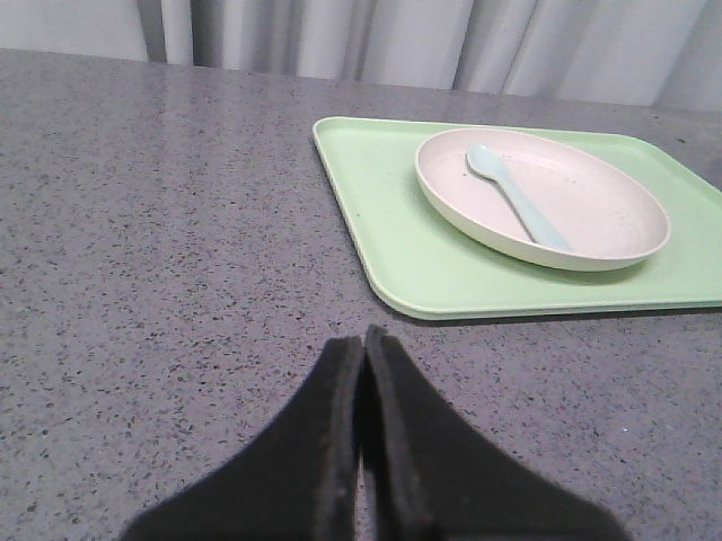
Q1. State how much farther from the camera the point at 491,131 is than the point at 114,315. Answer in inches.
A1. 8.7 inches.

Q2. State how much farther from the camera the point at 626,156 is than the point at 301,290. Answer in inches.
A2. 10.5 inches.

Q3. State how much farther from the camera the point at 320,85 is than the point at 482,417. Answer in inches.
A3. 13.6 inches.

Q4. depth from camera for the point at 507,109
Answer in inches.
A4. 26.0 inches.

